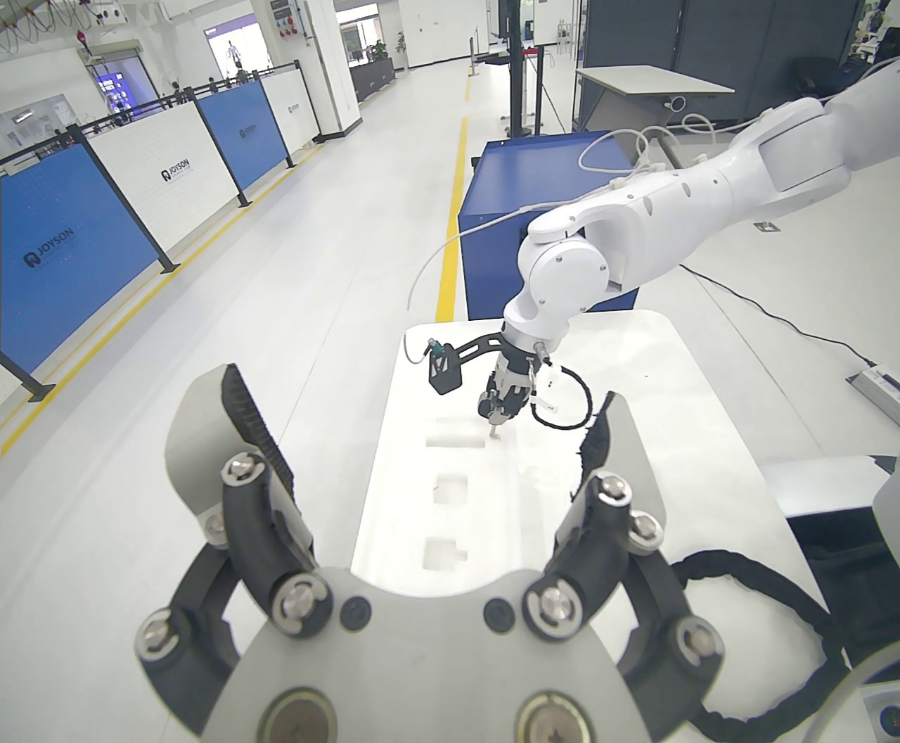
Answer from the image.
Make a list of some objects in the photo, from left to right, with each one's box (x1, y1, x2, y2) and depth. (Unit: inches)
- white barrier panel: [89, 103, 237, 250]; 112.1 in
- display screen: [96, 72, 138, 111]; 160.7 in
- blue barrier panel: [198, 81, 288, 189]; 144.9 in
- white barrier panel: [262, 70, 320, 153]; 175.3 in
- dark grey partition: [349, 58, 395, 102]; 226.8 in
- blue metal cabinet: [458, 132, 637, 319]; 34.9 in
- dark grey partition: [574, 0, 682, 122]; 110.7 in
- grey table: [576, 65, 735, 168]; 70.1 in

